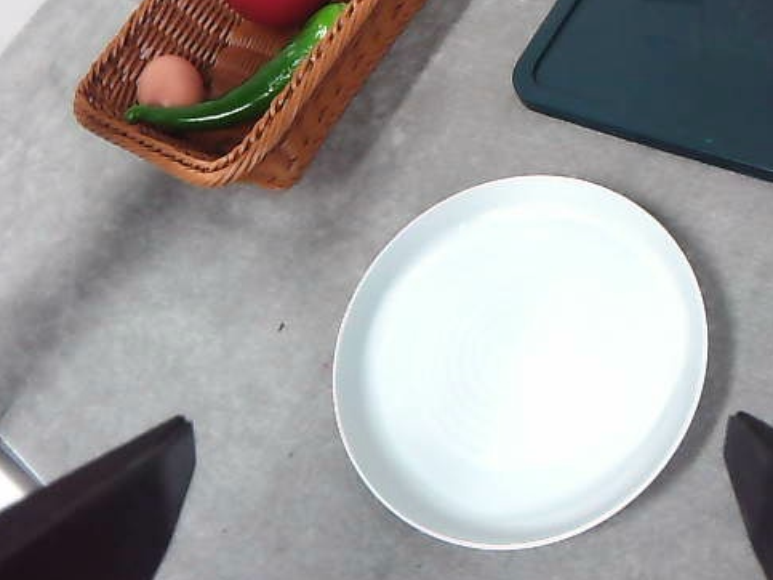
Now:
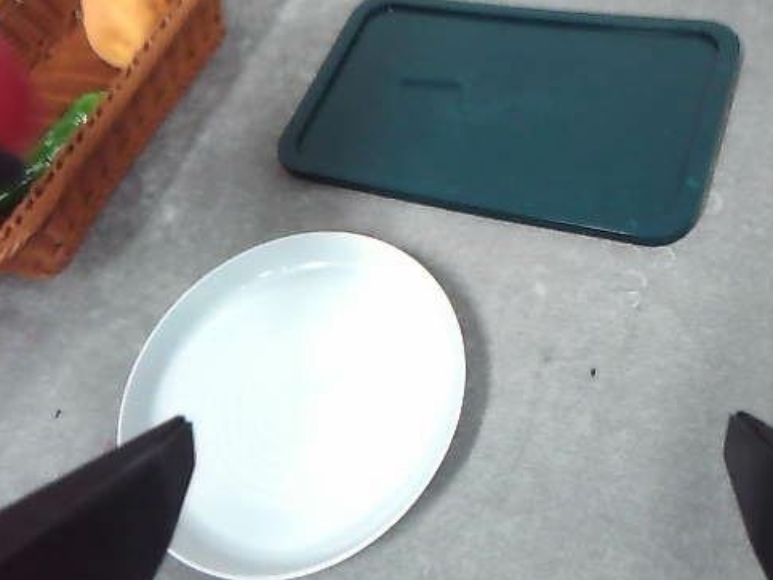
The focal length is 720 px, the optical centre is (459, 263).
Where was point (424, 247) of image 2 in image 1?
[668, 205]
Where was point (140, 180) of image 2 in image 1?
[371, 99]
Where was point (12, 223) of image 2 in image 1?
[252, 137]
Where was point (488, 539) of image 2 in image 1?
[712, 556]
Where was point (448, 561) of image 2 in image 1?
[662, 569]
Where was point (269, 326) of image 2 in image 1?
[487, 271]
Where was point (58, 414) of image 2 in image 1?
[281, 327]
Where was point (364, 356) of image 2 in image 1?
[586, 321]
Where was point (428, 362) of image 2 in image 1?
[660, 341]
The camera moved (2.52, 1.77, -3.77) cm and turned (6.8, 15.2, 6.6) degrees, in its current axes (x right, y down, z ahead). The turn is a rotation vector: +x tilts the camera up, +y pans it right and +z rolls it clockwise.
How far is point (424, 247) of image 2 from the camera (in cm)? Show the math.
Same point in image 1: (668, 205)
Lens distortion: small
Corrected for the turn = (668, 205) rotated by (-6.8, -15.2, -6.6) degrees = (468, 280)
Shift in x = 468 − 424 = 44 px
Pixels from centre = 468 − 459 = 9 px
Depth = (focal length × move right − pixels from centre × move ahead) / shift = (720 × 2.52 − 9 × (-3.77)) / 44 = (1814.4 − (-33.93)) / 44 = 1848.33 / 44 = 42.0 cm
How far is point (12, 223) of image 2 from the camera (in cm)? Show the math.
Same point in image 1: (252, 137)
Lens distortion: small
Corrected for the turn = (252, 137) rotated by (-6.8, -15.2, -6.6) degrees = (17, 253)
Shift in y = 253 − 223 = 30 px
Pixels from centre = 253 − 263 = -10 px
Depth = (focal length × move down − pixels from centre × move ahead) / shift = (720 × 1.77 − (-10) × (-3.77)) / 30 = (1274.4 − 37.7) / 30 = 1236.7 / 30 = 41.2 cm
